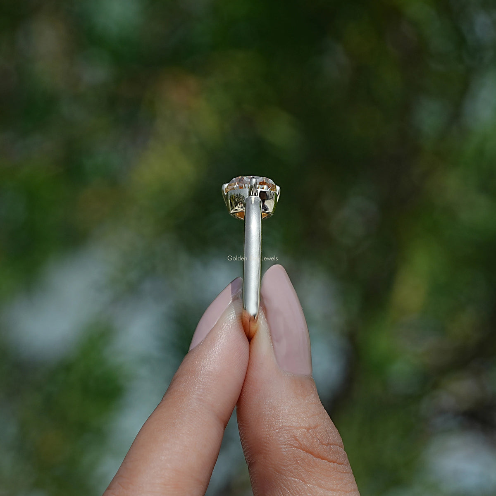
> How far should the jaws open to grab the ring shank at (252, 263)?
2 mm.
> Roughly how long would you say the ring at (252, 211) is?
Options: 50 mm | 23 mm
23 mm
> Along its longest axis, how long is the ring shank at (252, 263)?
19 mm.
